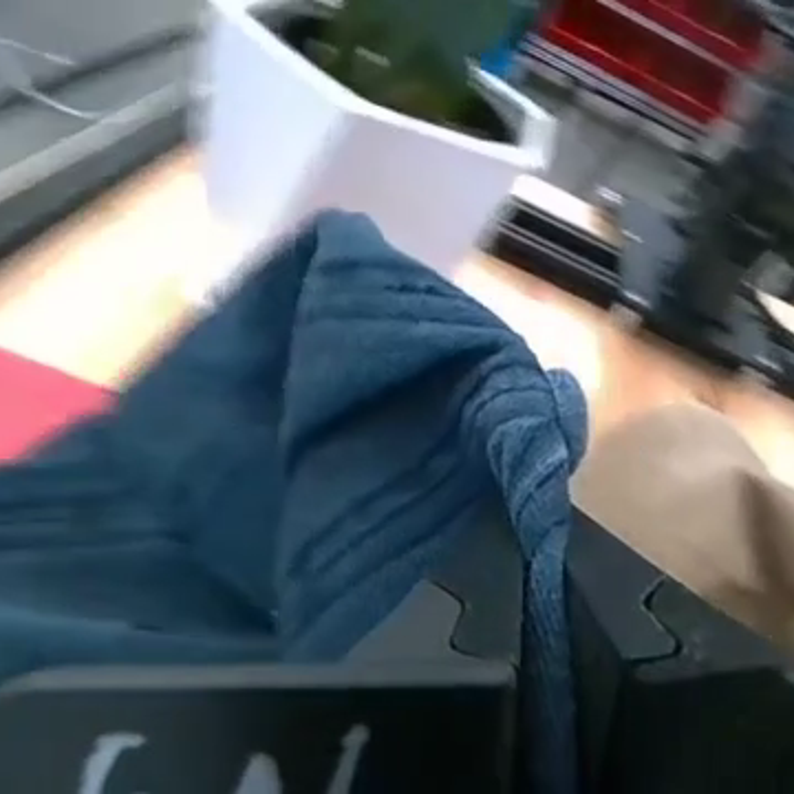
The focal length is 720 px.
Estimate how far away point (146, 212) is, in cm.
36.5
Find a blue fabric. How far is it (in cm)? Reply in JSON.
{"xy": [29, 583], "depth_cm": 15.5}
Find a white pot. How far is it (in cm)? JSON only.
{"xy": [309, 151], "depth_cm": 24.1}
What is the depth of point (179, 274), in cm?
34.1
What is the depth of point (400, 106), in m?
0.267
